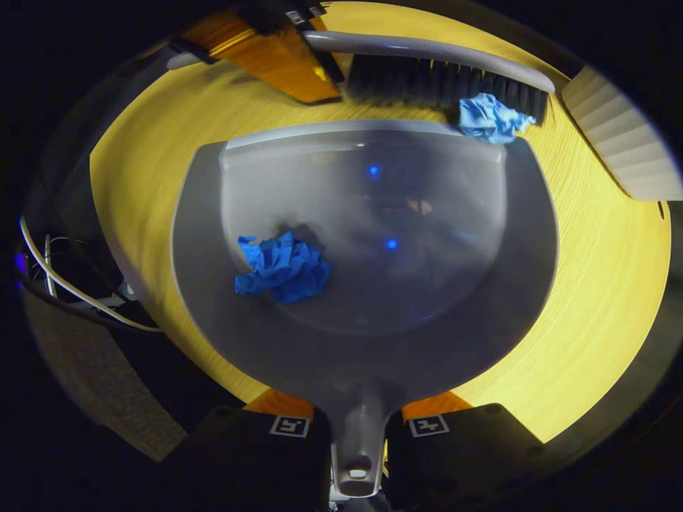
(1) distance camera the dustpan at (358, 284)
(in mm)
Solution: 142 millimeters
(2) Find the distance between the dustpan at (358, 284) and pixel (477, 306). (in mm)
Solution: 79 millimeters
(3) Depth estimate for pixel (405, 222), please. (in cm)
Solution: 13.7 centimeters
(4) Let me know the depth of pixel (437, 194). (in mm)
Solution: 134 millimeters
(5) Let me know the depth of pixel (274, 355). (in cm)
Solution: 11.5 centimeters
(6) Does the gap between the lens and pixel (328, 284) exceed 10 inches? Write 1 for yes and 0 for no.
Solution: 0
